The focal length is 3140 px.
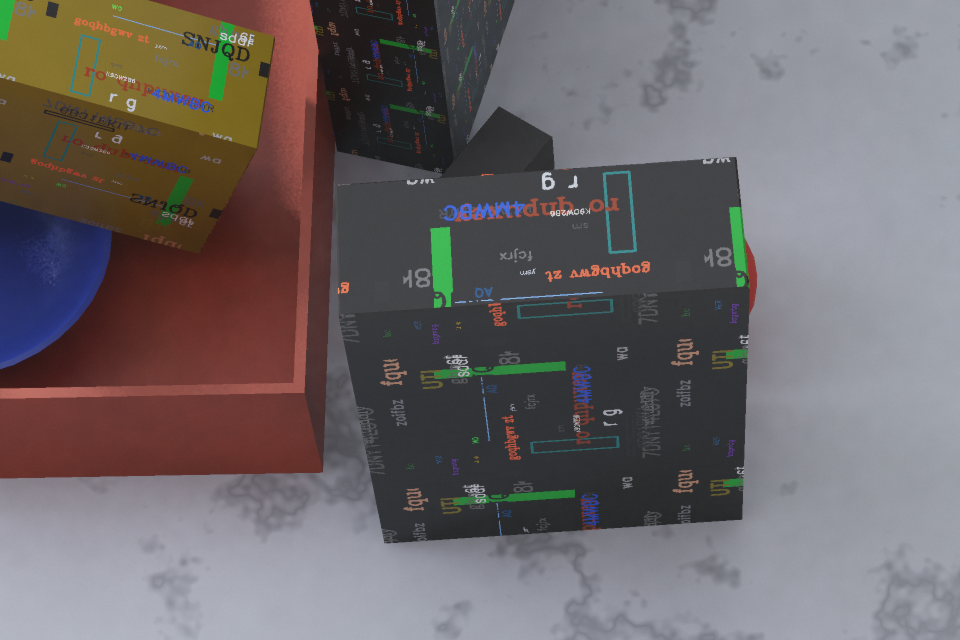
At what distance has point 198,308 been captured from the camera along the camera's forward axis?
140.9 cm

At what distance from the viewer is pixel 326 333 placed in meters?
1.40

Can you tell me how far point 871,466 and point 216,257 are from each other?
0.31m

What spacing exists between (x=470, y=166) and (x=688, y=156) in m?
0.10

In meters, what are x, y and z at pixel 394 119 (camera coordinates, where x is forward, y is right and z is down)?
(1.409, -0.038, -0.090)

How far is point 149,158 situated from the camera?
1345 mm

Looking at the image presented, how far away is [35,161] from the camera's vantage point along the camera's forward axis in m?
1.35

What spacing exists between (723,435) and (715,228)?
0.404 ft

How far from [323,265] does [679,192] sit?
0.807 ft

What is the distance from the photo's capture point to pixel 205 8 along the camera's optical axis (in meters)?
1.49

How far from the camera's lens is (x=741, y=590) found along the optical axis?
4.365 ft

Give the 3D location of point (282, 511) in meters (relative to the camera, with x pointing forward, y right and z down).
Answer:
(1.361, -0.086, 0.083)

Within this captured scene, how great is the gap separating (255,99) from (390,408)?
6.90 inches

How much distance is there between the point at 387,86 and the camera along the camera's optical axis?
1386mm

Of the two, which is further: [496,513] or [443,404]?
[496,513]

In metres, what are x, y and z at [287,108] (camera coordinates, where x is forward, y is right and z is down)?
(1.459, -0.089, -0.098)

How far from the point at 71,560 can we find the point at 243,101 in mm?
212

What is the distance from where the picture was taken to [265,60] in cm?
135.4

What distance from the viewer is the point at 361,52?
136.7cm

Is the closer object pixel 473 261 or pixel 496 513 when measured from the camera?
pixel 473 261
